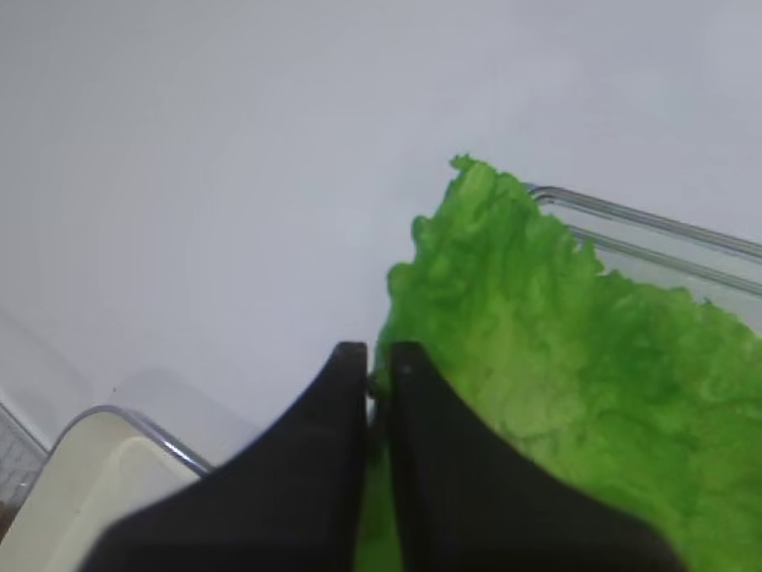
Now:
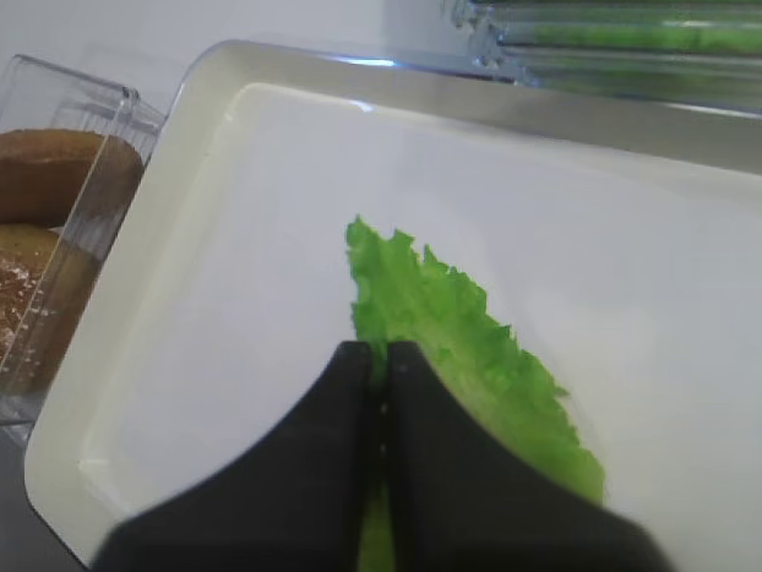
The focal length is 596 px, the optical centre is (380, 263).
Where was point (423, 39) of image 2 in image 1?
hidden
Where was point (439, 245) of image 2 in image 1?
out of view
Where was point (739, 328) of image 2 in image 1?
out of view
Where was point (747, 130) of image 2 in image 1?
out of view
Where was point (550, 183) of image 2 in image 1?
out of view
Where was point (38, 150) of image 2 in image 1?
out of view
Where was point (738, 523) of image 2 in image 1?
out of view
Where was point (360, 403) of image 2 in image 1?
on the gripper
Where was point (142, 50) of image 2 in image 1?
[37, 338]
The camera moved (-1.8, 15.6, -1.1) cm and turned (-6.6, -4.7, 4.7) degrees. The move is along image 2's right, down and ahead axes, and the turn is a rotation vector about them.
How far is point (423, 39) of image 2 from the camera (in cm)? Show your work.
Match in image 1: hidden, so can't triangulate
Depth ≈ 27.7 cm
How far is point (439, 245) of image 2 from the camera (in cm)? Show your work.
Match in image 1: out of view, so can't triangulate
Depth ≈ 24.3 cm
